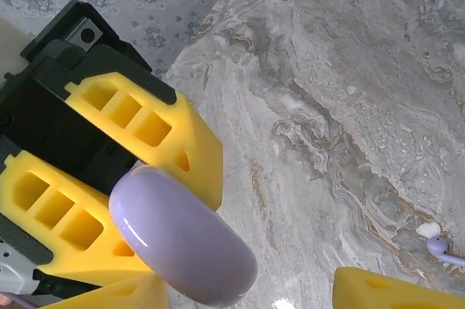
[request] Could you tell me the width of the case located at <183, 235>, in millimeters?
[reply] I'd put it at 21 millimeters.
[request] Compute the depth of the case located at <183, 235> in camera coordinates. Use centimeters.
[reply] It's about 8.6 centimeters away.
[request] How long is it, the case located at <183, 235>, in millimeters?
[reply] Approximately 46 millimeters.
